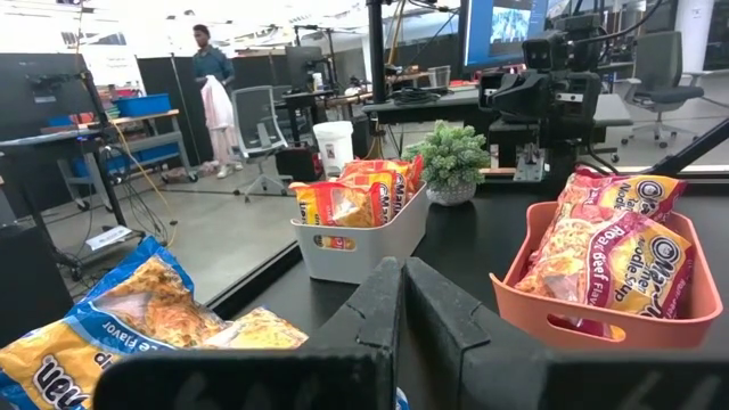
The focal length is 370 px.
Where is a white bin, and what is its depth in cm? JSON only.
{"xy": [333, 132], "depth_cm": 402.9}
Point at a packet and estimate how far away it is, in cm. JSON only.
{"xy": [613, 263], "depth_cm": 27.7}
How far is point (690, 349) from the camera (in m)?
0.222
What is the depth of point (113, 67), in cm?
445.6
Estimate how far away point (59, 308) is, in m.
2.094
